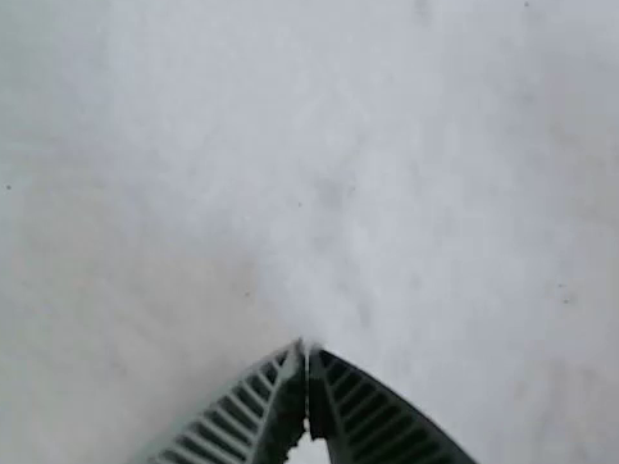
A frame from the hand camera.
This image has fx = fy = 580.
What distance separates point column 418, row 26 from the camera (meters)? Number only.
0.163
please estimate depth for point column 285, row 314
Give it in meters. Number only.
0.157
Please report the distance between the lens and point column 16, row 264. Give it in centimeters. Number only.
16.7
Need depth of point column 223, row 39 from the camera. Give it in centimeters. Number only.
16.9
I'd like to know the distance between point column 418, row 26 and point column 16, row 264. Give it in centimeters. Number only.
13.1
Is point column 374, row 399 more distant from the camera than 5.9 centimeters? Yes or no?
Yes.
